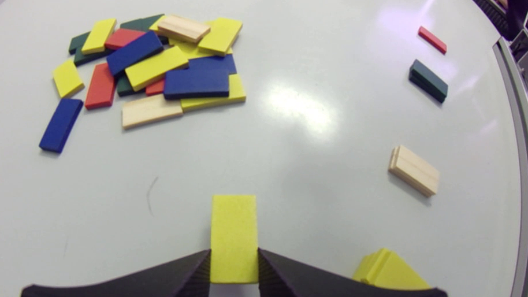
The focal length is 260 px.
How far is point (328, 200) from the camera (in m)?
0.146
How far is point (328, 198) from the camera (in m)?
0.146
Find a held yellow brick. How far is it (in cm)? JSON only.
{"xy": [233, 236], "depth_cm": 13.2}
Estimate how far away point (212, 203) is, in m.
0.140
